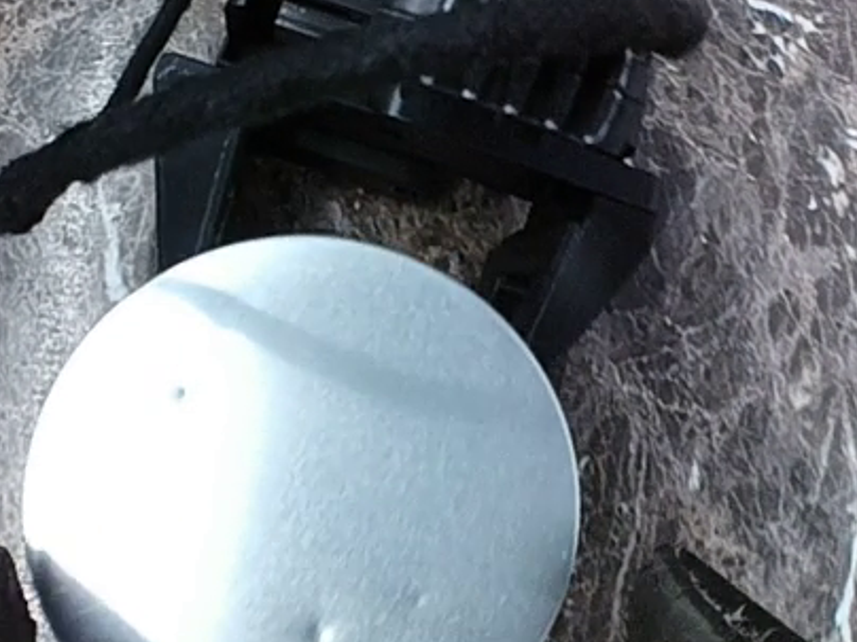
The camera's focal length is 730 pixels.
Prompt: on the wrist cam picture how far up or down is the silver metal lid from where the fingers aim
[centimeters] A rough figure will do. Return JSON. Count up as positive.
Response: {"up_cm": 1}

